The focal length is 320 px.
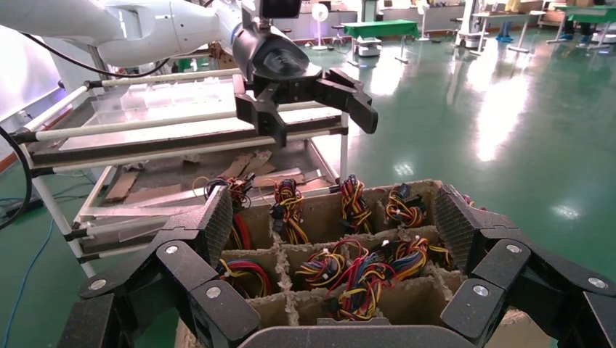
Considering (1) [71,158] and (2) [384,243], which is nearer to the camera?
(2) [384,243]

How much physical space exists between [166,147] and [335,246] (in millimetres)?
865

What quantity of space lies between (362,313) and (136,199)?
1.341 metres

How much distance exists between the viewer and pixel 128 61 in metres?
0.503

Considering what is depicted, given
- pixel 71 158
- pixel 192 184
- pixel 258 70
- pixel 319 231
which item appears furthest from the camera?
pixel 192 184

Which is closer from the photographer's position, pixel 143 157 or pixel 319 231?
pixel 319 231

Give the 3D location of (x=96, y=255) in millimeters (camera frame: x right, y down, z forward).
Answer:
(-786, 287, 1155)

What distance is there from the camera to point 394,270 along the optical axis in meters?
0.387

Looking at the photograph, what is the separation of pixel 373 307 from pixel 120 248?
113.9 centimetres

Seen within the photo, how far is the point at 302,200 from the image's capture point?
502 millimetres

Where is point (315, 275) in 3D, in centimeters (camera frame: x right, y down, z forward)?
(0.7, 12.4, 40.0)

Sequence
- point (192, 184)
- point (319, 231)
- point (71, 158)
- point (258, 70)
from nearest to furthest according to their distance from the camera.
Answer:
point (258, 70) < point (319, 231) < point (71, 158) < point (192, 184)

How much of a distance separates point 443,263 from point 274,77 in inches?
13.15

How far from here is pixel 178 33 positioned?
49.3 centimetres

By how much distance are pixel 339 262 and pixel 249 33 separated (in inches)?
11.92

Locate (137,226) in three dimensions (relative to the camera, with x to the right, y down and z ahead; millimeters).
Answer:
(-654, 186, 1195)

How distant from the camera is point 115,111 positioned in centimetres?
126.9

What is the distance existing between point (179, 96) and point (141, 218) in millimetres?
542

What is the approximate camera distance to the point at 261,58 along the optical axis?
13.29 inches

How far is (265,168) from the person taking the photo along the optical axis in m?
1.621

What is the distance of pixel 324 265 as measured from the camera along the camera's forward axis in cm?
39.8

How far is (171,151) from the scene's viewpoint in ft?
3.624

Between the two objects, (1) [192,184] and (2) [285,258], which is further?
(1) [192,184]
